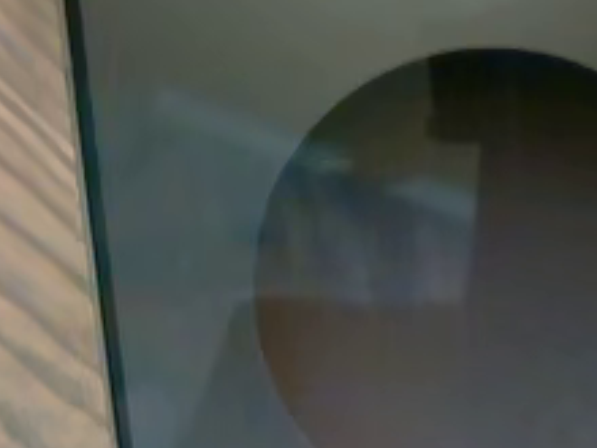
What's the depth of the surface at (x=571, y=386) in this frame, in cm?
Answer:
about 8.4 cm
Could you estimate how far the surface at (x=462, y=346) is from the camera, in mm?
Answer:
about 86 mm
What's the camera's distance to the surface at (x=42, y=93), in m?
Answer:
about 0.289 m
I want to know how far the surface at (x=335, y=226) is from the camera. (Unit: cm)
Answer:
about 8.7 cm
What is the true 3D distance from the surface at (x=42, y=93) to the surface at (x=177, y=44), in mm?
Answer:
about 213 mm
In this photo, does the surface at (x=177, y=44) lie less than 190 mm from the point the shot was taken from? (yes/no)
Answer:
yes
